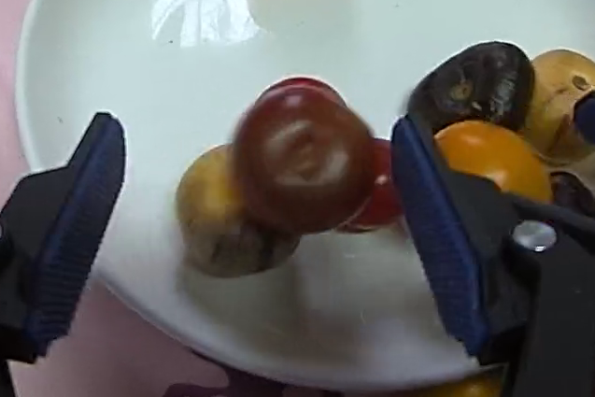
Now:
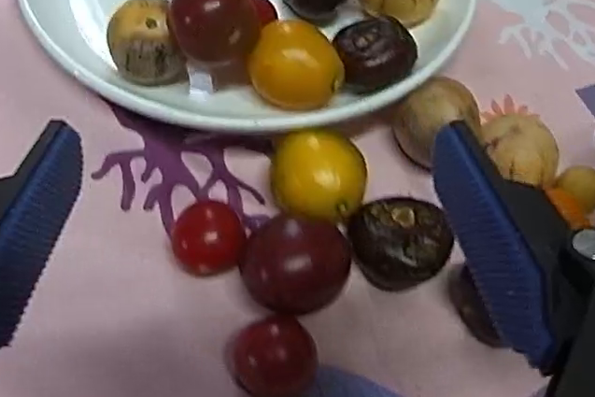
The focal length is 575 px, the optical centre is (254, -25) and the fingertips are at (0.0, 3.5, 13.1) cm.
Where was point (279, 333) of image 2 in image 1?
out of view
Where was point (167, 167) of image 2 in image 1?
out of view
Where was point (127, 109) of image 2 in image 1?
[200, 351]
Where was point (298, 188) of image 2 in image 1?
out of view
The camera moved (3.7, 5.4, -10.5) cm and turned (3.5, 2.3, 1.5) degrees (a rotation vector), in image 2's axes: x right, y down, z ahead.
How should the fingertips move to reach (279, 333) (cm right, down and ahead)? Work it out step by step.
Same point in image 1: out of view, so can't triangulate
Estimated depth ≈ 16.8 cm
Right of the camera ≈ 0.9 cm
Down from the camera ≈ 12.2 cm
From the fingertips = (right, down, depth) - fingertips = (0.9, 12.2, 16.8) - (0.0, 3.5, 13.1) = (0.9, 8.7, 3.7) cm
Would the fingertips close on that exact spot? no
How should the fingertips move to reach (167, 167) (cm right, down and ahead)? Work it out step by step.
Same point in image 1: out of view, so can't triangulate
Estimated depth ≈ 22.9 cm
Right of the camera ≈ -3.6 cm
Down from the camera ≈ 8.0 cm
From the fingertips = (right, down, depth) - fingertips = (-3.6, 8.0, 22.9) - (0.0, 3.5, 13.1) = (-3.6, 4.5, 9.8) cm
Would the fingertips close on that exact spot? no
